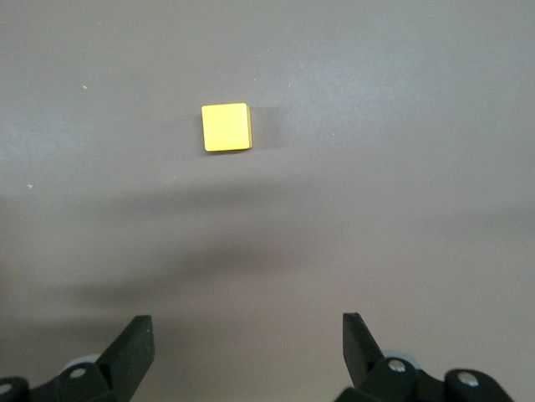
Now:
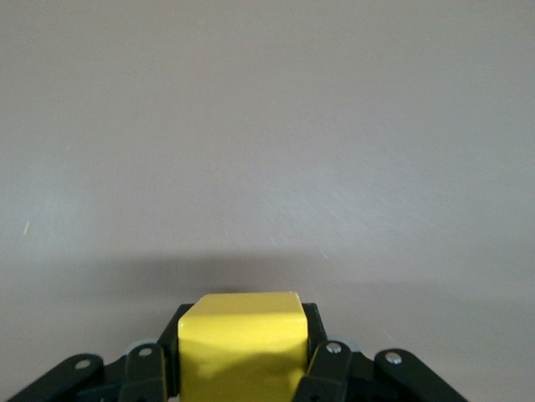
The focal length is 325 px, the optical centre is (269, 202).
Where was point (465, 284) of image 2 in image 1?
[387, 95]
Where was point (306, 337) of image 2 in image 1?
moved
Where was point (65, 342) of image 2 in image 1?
[134, 163]
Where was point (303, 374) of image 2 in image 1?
moved
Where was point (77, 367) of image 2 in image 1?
on the gripper
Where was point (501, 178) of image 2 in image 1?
[413, 17]
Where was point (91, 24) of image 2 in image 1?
out of view
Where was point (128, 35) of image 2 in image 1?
out of view
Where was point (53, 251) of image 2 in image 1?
[111, 105]
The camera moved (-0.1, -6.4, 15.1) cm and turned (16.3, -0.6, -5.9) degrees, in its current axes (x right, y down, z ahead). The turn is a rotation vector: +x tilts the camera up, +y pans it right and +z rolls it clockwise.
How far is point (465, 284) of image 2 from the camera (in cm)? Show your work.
Match in image 1: (387, 95)
Lens distortion: small
With the camera's turn undone = (387, 95) rotated by (-16.3, 0.6, 5.9) degrees = (391, 203)
Parallax in y = 203 - 284 = -81 px
Pixels from centre = 203 - 202 = 1 px
Depth = (focal length · move down - pixels from centre · move ahead) / parallax = (325 · (-6.4) - 1 · 15.1) / (-81) = (-2080 - 15.1) / (-81) = -2095.1 / (-81) = 25.9 cm
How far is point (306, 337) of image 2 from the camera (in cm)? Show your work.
Match in image 1: it moved, so can't triangulate
Depth by eye ≈ 12.4 cm
